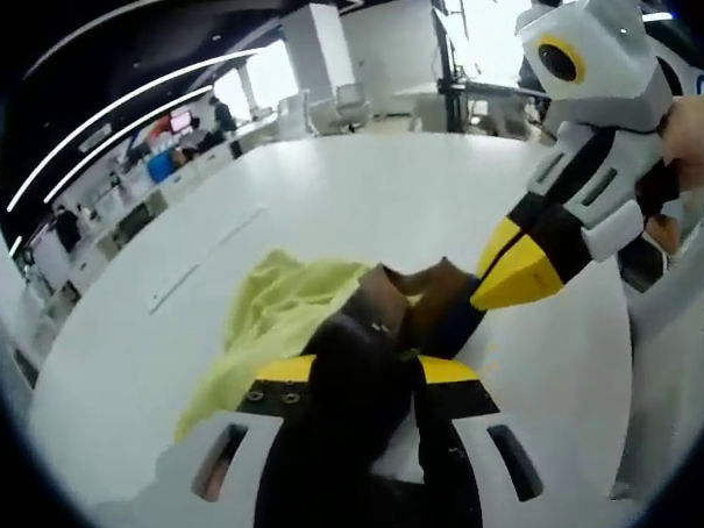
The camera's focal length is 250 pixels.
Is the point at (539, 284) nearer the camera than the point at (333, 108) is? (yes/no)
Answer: yes
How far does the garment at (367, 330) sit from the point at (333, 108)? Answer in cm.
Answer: 383.0cm
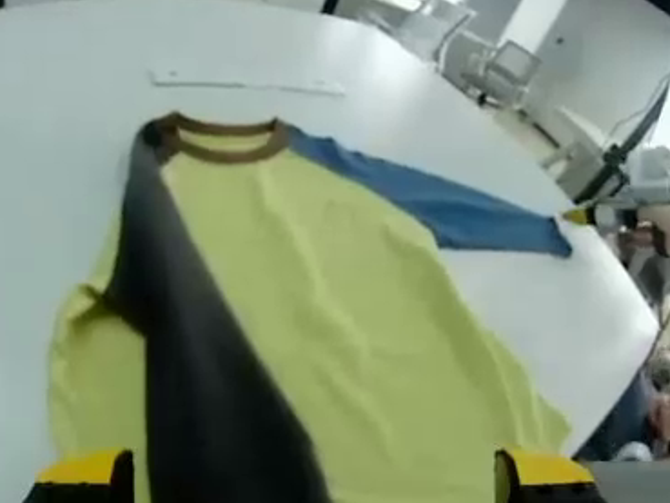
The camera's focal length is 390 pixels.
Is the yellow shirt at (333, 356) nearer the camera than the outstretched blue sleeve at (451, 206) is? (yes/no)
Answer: yes
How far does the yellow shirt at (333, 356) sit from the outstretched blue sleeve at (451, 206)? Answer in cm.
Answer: 27.4cm
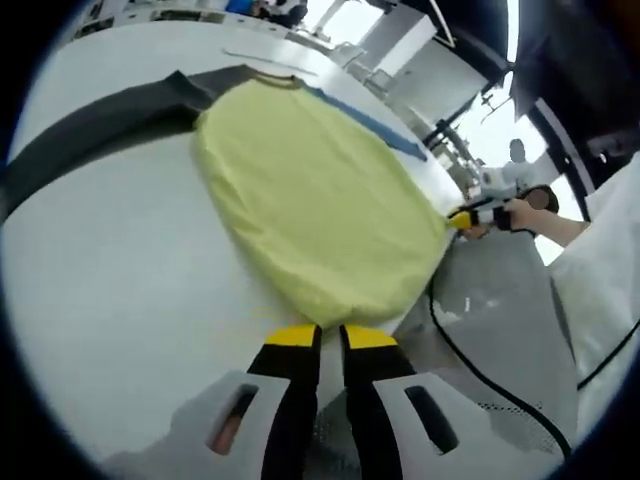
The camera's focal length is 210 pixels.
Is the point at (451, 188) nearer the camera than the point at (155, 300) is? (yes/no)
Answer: no
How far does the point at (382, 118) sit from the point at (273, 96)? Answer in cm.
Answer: 43.4cm
